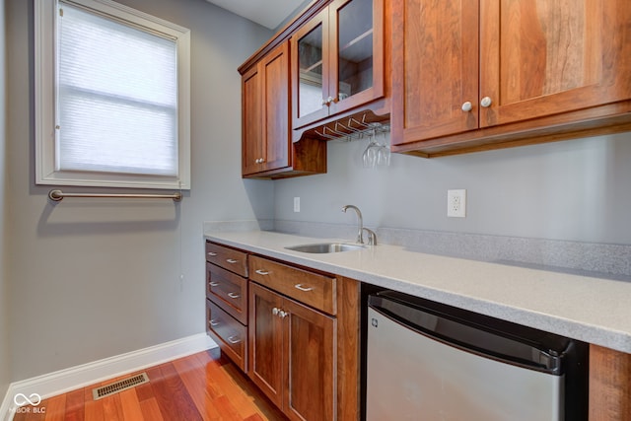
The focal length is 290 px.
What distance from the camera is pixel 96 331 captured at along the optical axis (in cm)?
190

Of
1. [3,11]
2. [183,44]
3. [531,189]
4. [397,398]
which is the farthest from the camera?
[183,44]

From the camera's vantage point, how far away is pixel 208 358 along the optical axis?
2.16 metres

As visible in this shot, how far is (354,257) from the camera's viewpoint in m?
1.25

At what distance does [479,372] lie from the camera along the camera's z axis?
69cm

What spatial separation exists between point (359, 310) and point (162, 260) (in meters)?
1.68

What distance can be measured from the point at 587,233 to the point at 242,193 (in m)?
2.19

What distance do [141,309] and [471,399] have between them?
2.11 meters

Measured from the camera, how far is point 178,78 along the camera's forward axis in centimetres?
218

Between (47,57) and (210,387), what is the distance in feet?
7.18

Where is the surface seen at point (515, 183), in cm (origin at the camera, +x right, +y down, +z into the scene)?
(80, -11, 118)

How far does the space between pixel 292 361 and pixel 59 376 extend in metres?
1.55

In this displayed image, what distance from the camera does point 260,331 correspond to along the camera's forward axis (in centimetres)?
157

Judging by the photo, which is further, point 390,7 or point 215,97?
point 215,97

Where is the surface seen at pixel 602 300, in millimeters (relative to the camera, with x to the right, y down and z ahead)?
(675, 211, 688)

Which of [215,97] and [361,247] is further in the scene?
[215,97]

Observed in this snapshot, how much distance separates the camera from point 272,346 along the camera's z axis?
4.82ft

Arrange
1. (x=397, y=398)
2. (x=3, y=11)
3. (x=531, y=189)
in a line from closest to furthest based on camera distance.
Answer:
(x=397, y=398) < (x=531, y=189) < (x=3, y=11)

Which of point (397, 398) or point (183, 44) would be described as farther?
point (183, 44)

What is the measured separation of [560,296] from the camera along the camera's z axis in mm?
715

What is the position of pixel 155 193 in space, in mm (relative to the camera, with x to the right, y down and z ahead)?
(-1142, -119, 2088)

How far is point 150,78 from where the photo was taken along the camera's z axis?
2074 mm

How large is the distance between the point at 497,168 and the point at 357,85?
739 millimetres
